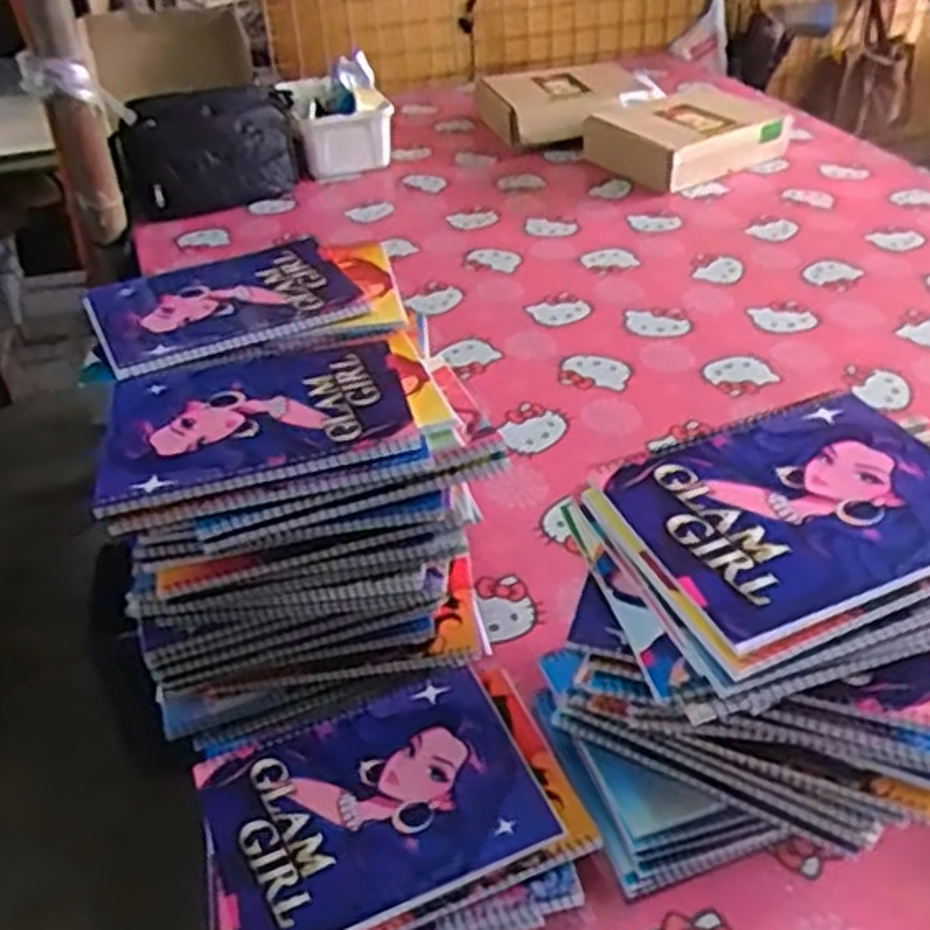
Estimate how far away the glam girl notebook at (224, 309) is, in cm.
76.0
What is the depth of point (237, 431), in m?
0.62
